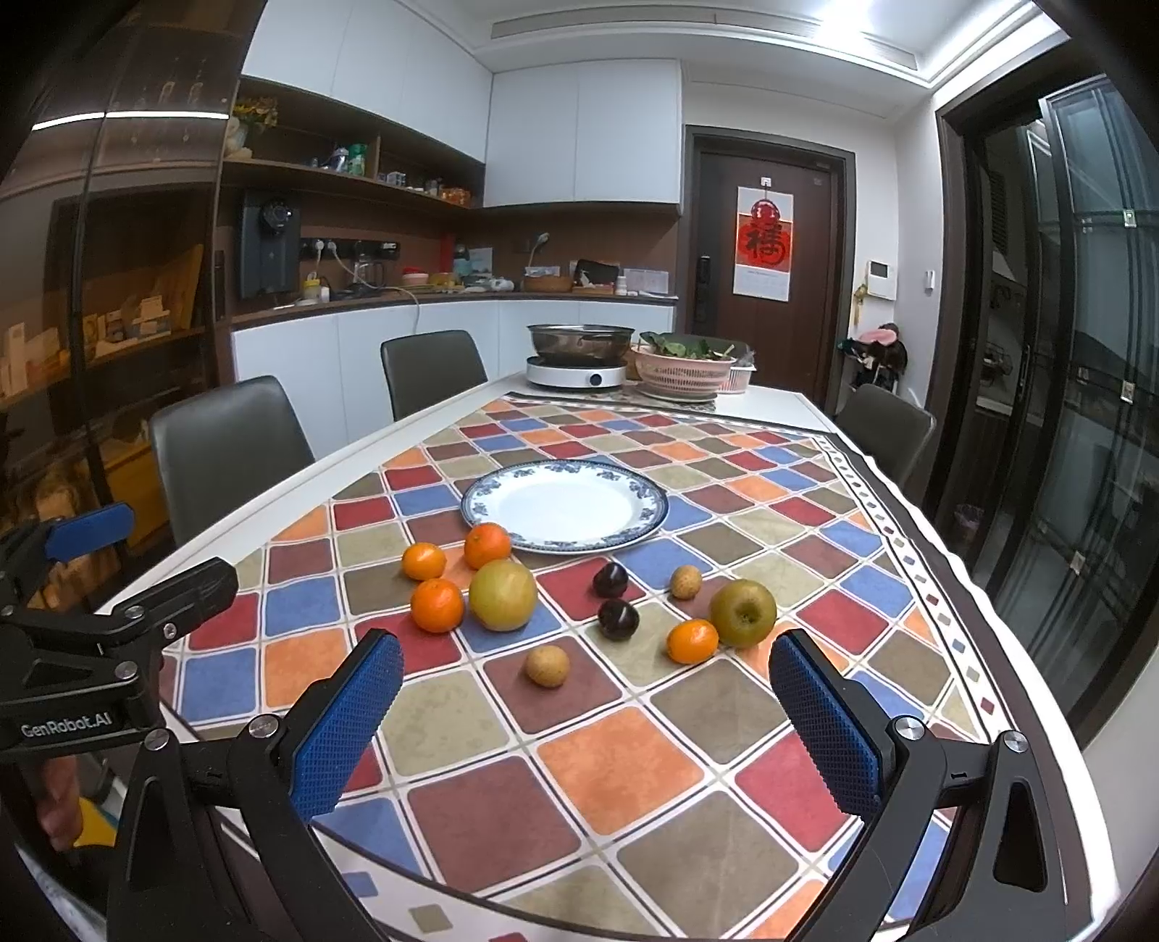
Seen by the camera, which item is not farther right, the green apple or the small tan fruit at (546, 664)?
the small tan fruit
Which side of the green apple, right or left as the camera sees it, would you poke so that it slides closer to the small tan fruit at (546, 664)?
right
